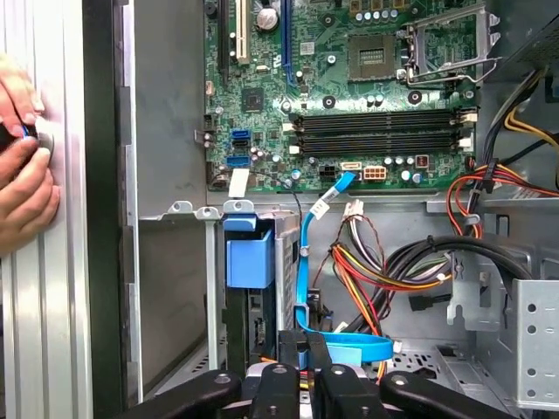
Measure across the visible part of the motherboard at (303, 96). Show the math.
True span: about 24.2 cm
Edges: (206, 96), (476, 96)
Apparent span = 476 - 206 = 270 px
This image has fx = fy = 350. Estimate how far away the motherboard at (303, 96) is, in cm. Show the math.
Distance from the camera = focal length * true span / apparent span = 350 * 24.2 / 270 = 31.4 cm
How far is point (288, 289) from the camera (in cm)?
21.7
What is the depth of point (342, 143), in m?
0.309
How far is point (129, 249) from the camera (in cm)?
19.2
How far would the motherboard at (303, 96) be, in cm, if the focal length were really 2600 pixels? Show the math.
Distance from the camera = focal length * true span / apparent span = 2600 * 24.2 / 270 = 233.0 cm
